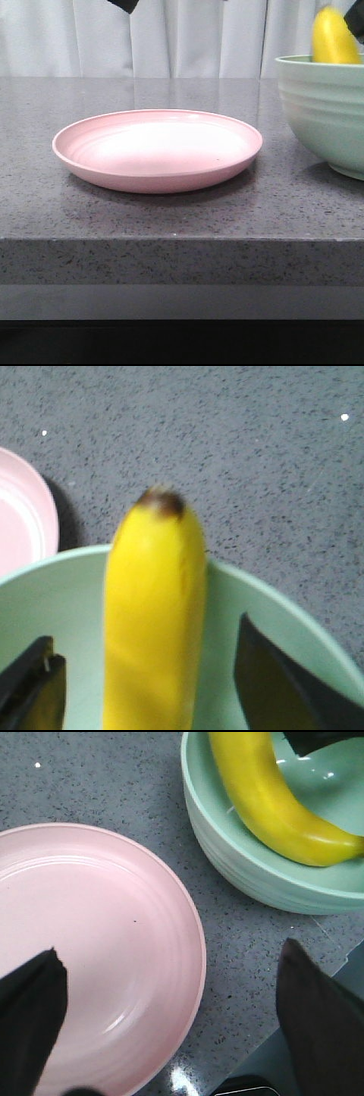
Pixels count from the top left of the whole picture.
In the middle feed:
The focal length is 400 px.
Prompt: In this picture, how far from the camera is the banana seen at (x=154, y=611)?
[A] 29 centimeters [B] 14 centimeters
Response: B

